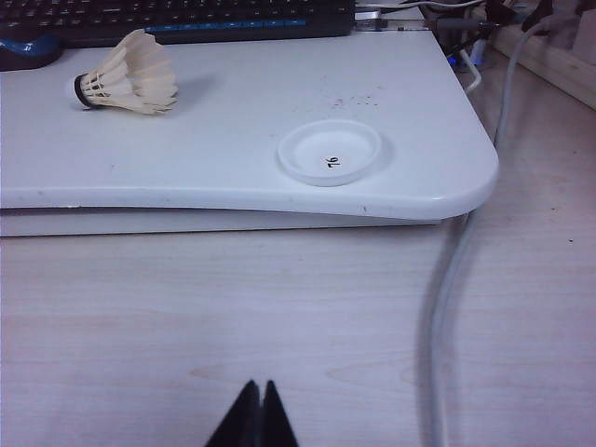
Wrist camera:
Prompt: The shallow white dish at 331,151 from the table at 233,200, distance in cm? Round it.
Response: 7

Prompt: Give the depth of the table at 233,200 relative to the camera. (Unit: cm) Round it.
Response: 27

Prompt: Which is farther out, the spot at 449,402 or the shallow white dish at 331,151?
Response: shallow white dish at 331,151

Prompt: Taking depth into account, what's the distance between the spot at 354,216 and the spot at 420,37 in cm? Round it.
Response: 25

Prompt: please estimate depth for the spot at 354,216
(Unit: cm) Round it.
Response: 28

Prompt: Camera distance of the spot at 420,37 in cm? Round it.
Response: 43

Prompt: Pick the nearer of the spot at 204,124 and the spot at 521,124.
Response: spot at 204,124

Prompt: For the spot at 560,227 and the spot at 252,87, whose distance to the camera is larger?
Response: spot at 252,87

